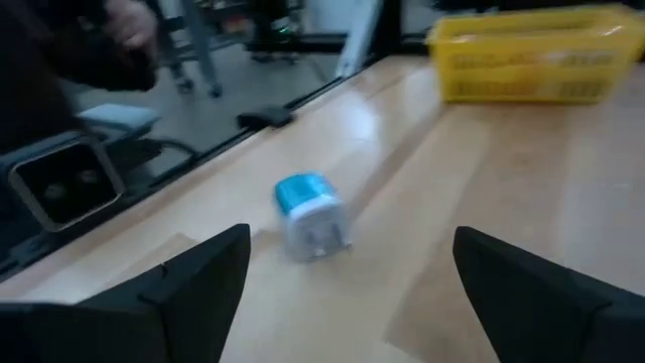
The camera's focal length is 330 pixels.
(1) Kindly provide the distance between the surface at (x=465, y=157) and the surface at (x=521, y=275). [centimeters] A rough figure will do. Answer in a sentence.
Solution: The Euclidean distance from the surface at (x=465, y=157) to the surface at (x=521, y=275) measures 16 cm.
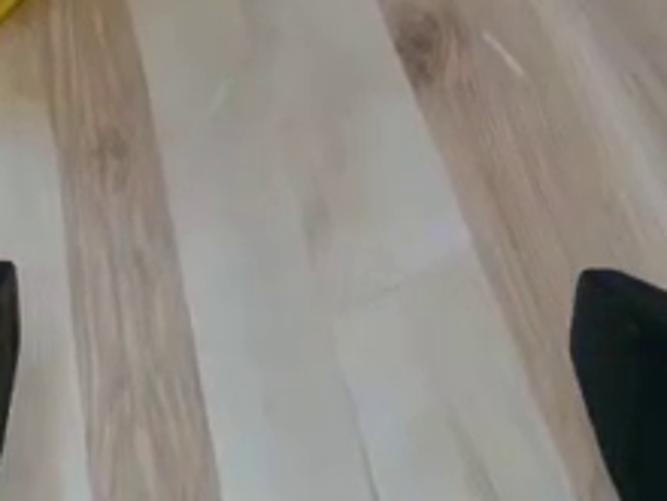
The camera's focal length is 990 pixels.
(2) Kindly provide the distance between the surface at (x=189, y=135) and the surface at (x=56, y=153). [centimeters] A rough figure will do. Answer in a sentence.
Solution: The Euclidean distance from the surface at (x=189, y=135) to the surface at (x=56, y=153) measures 7 cm.
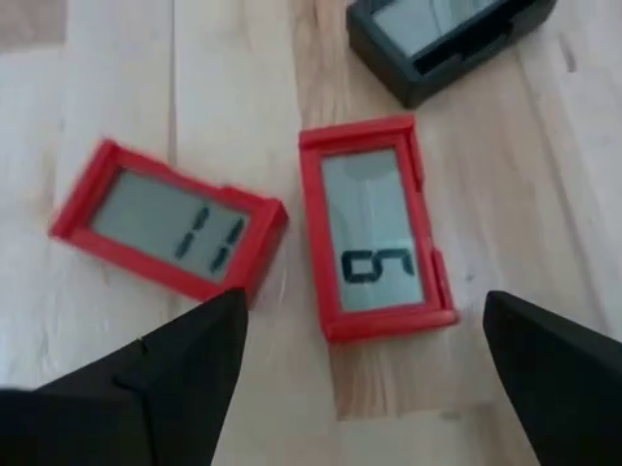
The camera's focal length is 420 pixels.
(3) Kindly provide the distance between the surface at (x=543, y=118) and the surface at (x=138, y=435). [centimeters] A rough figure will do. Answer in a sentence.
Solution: The Euclidean distance from the surface at (x=543, y=118) to the surface at (x=138, y=435) measures 14 cm.
